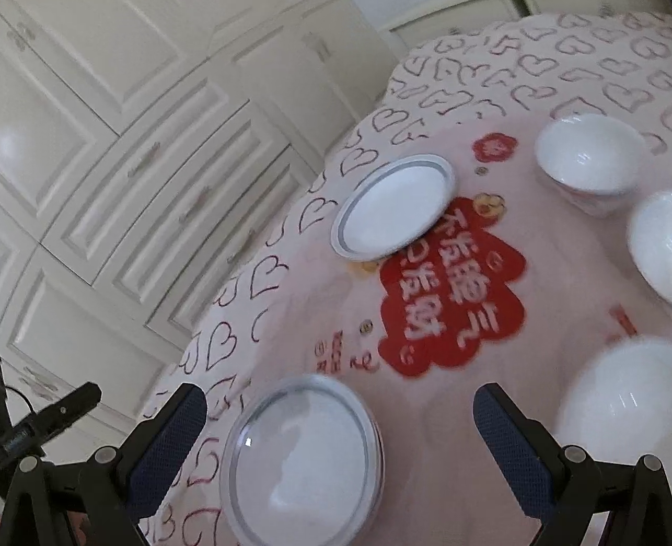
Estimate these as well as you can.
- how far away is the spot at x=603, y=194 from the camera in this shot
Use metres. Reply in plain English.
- The camera is separated from the spot at x=603, y=194 by 0.195 m.
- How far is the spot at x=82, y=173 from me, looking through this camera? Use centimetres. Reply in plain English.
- In this image, the depth of the spot at x=82, y=173 is roughly 69.2 cm.
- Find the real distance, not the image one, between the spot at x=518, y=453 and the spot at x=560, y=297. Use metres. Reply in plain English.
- The real-world distance between the spot at x=518, y=453 and the spot at x=560, y=297 is approximately 0.228 m.
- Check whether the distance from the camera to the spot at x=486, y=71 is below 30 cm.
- no
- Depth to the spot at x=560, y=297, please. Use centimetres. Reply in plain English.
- In camera coordinates, the spot at x=560, y=297 has a depth of 23.5 cm.
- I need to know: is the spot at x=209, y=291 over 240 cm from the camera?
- no
